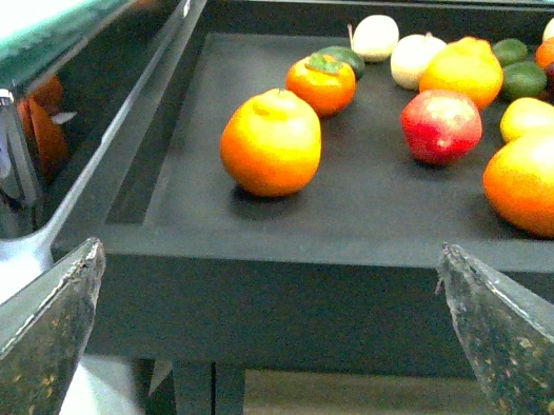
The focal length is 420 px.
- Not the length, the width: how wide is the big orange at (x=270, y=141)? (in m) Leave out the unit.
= 0.092
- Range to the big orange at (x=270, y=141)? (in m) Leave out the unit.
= 0.342
